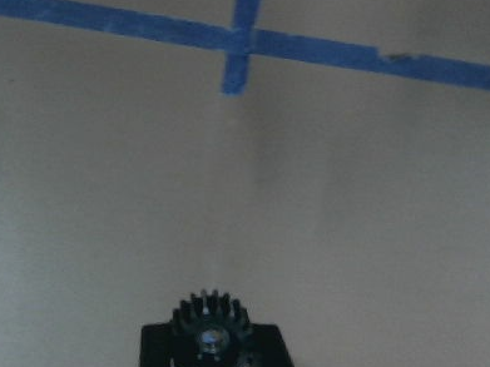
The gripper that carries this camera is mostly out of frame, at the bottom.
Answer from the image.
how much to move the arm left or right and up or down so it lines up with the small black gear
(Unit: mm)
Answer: 0 mm right; 12 mm up.
